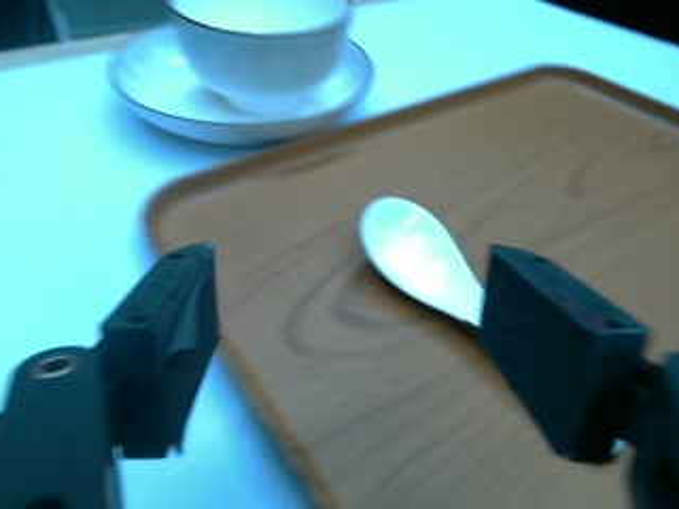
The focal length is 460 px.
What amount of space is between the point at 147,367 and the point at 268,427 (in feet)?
0.342

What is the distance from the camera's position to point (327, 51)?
0.893 ft

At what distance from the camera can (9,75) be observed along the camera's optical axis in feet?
1.117

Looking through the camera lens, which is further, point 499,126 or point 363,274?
point 499,126

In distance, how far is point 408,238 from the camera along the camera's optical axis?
224 millimetres

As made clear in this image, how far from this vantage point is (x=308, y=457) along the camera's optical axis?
159 millimetres

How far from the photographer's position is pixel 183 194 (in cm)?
24.6

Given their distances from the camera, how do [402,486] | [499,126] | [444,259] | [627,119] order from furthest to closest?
[627,119] → [499,126] → [444,259] → [402,486]

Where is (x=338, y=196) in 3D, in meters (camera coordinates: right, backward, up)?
(-0.001, -0.264, 0.033)

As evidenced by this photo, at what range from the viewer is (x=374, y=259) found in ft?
0.703

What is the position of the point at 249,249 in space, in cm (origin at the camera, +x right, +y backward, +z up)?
(-4.5, -22.6, 0.3)

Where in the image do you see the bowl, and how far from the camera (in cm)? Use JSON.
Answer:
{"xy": [259, 41], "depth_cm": 24.8}

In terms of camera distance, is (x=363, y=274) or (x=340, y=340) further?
(x=363, y=274)

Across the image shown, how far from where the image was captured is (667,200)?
0.293m

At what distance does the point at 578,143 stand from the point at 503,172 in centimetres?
7.6

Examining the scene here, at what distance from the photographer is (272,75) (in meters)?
0.264

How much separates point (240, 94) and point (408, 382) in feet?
0.649

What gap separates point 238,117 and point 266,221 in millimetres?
105
